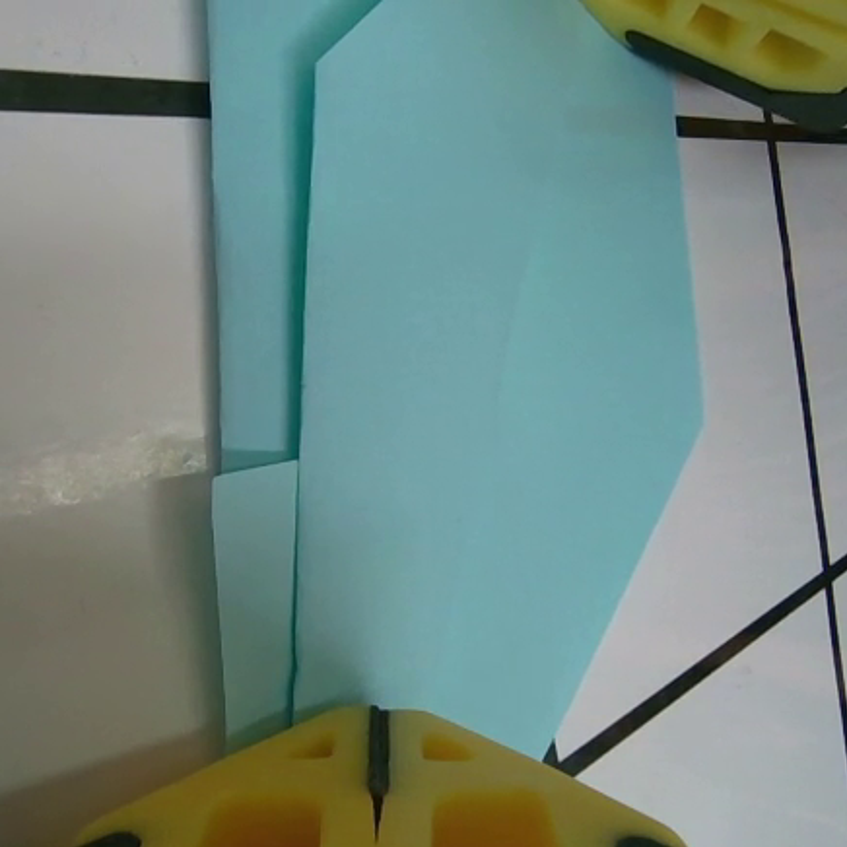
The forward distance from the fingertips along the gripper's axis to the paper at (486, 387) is 0.037 metres.
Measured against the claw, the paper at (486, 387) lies right.
